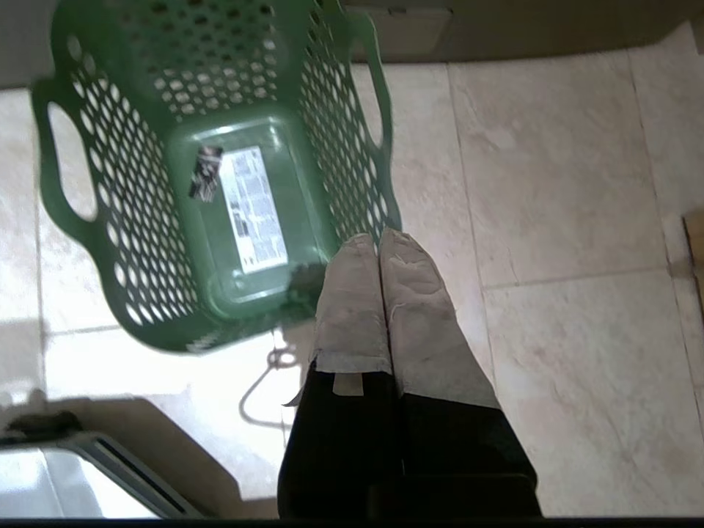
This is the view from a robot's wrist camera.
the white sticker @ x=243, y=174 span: 195 mm
